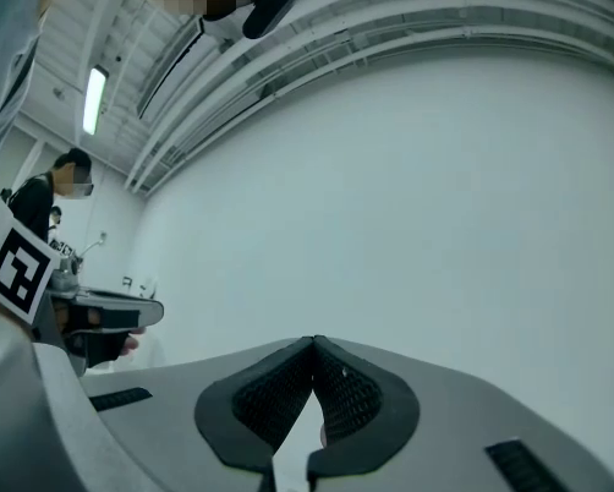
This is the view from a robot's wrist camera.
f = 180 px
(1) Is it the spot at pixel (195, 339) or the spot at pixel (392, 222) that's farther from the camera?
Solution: the spot at pixel (195, 339)
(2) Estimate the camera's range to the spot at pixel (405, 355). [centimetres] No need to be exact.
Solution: 37 cm
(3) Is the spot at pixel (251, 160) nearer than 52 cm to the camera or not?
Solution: no
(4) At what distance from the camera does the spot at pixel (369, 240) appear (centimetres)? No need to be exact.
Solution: 53 cm
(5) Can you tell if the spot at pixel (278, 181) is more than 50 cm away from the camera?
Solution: yes
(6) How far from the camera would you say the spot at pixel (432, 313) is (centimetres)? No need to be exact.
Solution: 38 cm
